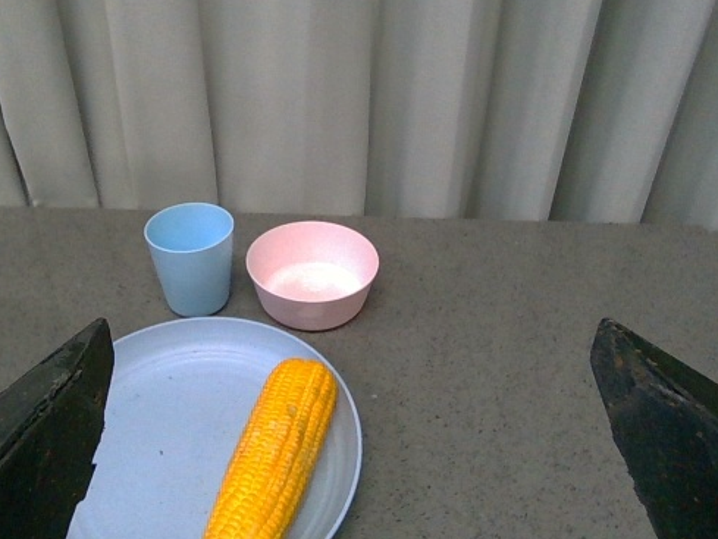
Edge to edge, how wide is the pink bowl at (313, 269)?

about 0.116m

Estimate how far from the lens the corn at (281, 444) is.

about 0.360m

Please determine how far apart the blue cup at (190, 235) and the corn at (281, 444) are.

about 0.241m

